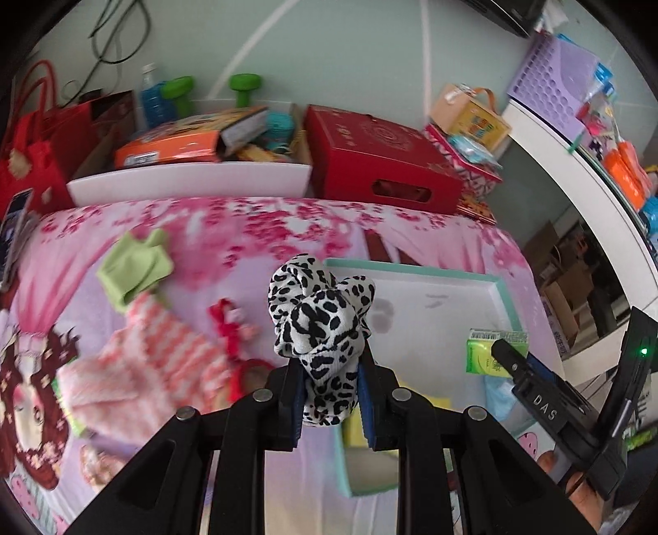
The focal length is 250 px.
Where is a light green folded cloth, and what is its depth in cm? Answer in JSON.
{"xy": [136, 268], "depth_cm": 20.1}
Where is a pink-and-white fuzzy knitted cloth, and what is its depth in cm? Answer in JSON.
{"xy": [156, 350], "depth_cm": 18.0}
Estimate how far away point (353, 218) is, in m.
0.346
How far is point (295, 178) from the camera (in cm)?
34.1
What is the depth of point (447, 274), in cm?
31.1
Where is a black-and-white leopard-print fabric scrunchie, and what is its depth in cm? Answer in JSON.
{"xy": [317, 313], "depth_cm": 9.5}
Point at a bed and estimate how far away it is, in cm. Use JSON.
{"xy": [255, 231], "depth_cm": 28.9}
